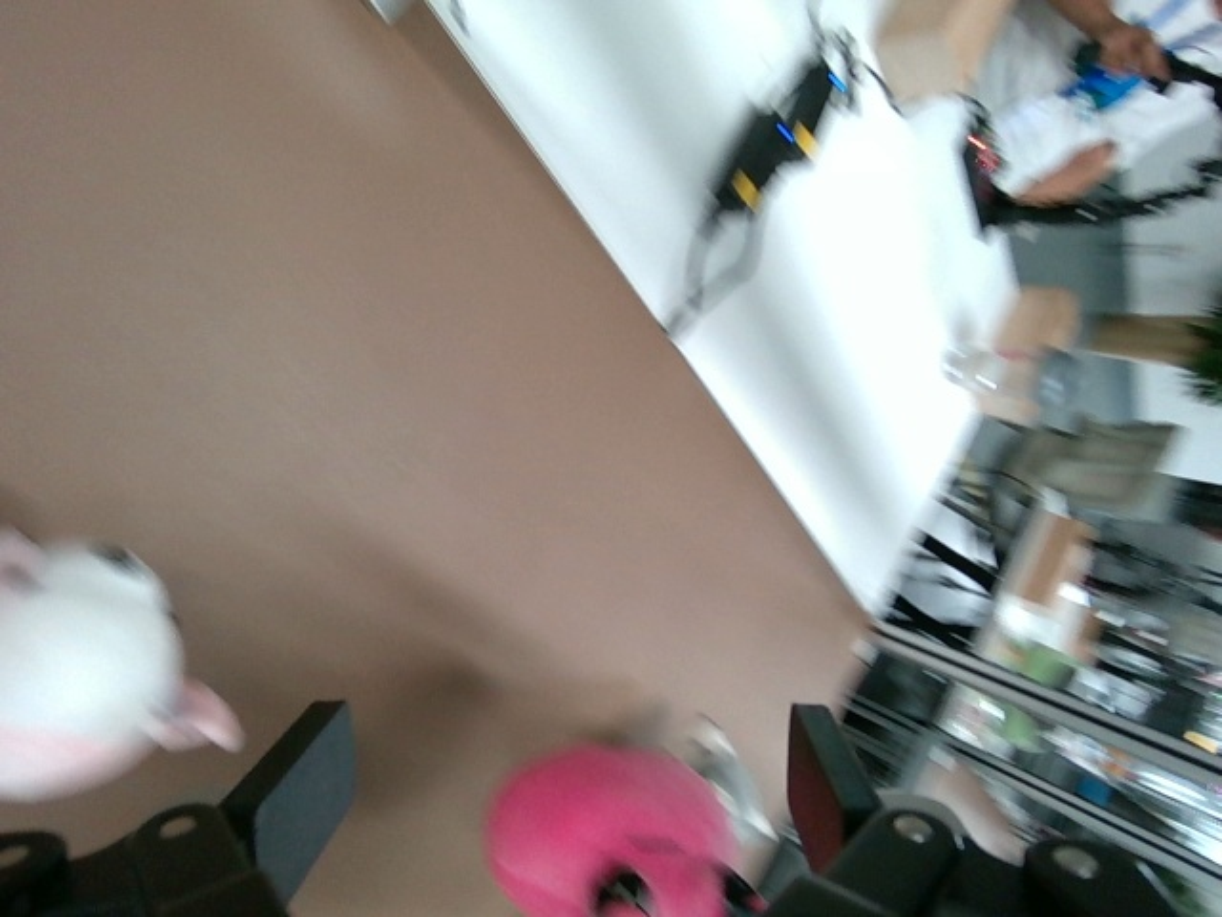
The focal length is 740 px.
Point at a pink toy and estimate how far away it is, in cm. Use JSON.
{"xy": [604, 831], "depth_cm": 51.5}
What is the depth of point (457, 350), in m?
0.592
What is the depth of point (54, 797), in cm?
45.7
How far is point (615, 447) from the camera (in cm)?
74.0
